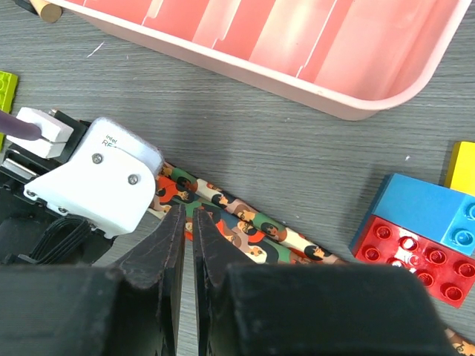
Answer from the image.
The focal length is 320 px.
Sideways bump of the blue block at (444, 214) with the gripper: leading edge is left or right, camera view? Answer: right
Were the blue block at (444, 214) exchanged with an item placed at the very middle of the picture, in which direction, left or right, would the blue block at (444, 214) be carried? Answer: left
